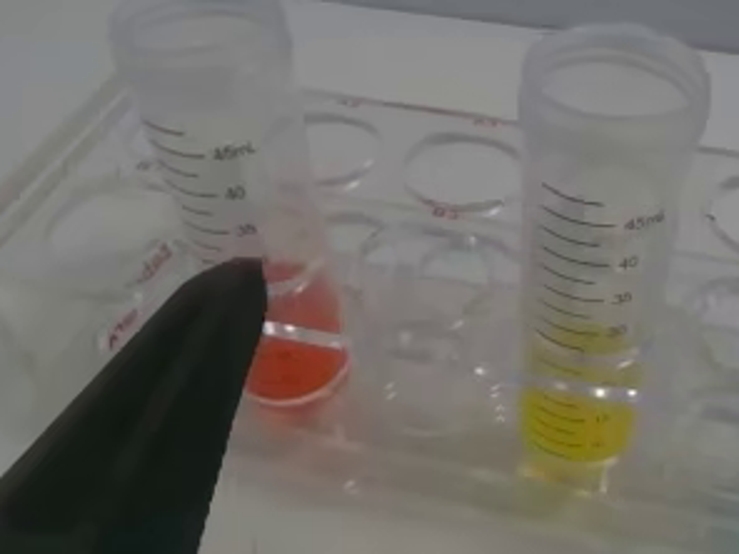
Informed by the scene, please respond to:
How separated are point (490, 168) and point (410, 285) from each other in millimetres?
36

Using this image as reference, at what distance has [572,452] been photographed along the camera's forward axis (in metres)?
0.178

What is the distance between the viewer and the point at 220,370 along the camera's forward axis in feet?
0.360

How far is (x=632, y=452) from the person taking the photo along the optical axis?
20.1cm

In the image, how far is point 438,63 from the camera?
0.363 m

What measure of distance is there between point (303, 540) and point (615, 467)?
82mm

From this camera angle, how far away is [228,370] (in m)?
0.112

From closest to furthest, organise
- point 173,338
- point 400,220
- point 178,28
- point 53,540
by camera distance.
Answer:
point 53,540 < point 173,338 < point 178,28 < point 400,220

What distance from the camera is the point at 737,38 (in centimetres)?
34.3

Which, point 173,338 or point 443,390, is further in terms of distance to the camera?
point 443,390

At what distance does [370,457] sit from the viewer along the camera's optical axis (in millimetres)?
220

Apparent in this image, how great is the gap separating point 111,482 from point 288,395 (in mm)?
112

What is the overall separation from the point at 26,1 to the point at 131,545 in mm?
409

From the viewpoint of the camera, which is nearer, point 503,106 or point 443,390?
point 443,390

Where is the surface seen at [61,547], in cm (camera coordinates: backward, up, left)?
(-7.7, -2.5, 2.8)

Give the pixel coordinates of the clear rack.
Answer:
(453, 408)

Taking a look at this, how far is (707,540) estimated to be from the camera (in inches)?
7.50

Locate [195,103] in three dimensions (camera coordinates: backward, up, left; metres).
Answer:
(-0.145, 0.029, 0.028)
